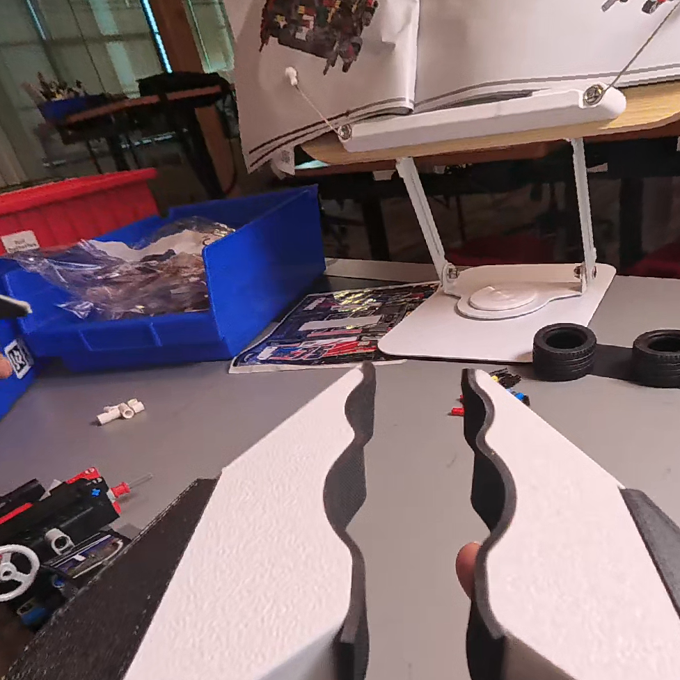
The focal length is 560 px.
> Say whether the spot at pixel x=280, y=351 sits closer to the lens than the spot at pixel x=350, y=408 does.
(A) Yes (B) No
B
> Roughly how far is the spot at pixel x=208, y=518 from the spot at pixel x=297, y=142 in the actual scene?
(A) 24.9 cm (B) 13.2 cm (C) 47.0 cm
C
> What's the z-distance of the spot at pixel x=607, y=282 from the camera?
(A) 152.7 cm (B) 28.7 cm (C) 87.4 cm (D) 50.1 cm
D
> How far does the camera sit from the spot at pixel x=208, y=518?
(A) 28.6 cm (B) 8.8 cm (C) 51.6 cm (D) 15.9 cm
B
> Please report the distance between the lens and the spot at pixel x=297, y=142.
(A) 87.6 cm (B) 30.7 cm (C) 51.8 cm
C
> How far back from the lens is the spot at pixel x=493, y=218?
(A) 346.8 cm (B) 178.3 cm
A
